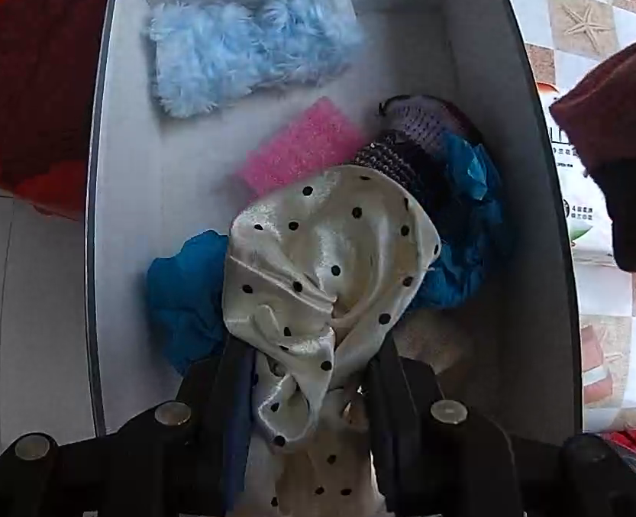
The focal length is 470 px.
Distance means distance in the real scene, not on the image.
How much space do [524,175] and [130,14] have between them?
0.750 ft

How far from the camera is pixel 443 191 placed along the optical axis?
9.43 inches

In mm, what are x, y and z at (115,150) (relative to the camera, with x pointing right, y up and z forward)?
(-99, 51, 211)

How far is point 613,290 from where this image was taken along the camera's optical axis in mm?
272

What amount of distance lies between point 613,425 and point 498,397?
0.100m

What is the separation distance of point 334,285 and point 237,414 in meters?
0.036

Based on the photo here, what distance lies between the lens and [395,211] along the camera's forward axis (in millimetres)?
103

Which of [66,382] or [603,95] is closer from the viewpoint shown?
[603,95]

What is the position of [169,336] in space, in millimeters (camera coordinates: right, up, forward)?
(-76, -41, 231)

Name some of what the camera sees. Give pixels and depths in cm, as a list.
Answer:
- cream polka-dot cloth (327,266): 10.5 cm
- pink sponge (301,144): 26.1 cm
- open white box (137,114): 24.2 cm

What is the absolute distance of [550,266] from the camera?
19.0 cm

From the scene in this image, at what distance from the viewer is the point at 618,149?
0.086m

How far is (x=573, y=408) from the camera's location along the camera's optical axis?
0.561 feet

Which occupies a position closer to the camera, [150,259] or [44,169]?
[150,259]

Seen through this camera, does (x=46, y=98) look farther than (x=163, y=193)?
Yes

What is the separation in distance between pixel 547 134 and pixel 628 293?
0.164 metres

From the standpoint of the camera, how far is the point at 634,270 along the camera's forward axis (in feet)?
0.347

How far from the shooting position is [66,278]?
848 millimetres
